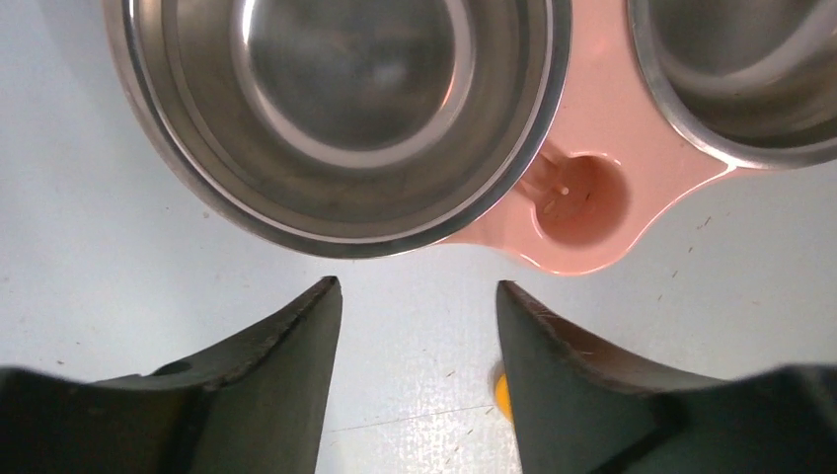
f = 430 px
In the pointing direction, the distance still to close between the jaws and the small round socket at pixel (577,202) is 33 millimetres.
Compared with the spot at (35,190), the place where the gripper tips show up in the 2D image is lower.
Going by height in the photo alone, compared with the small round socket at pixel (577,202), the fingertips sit lower.
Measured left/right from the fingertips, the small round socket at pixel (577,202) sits 63 millimetres to the right.
